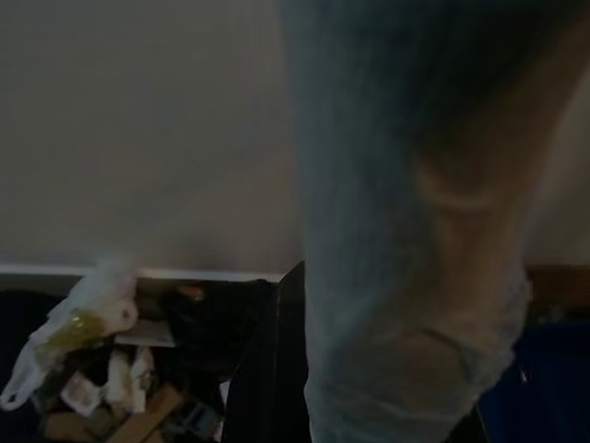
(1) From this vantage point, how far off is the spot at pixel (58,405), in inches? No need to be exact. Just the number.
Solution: 30
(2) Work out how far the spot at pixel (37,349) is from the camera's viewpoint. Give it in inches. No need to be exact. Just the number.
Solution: 28
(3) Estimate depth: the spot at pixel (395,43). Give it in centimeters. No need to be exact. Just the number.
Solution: 9
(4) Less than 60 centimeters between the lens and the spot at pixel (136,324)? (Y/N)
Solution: N
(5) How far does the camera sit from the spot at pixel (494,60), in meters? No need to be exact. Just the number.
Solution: 0.08
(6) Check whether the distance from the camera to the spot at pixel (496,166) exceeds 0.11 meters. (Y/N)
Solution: N
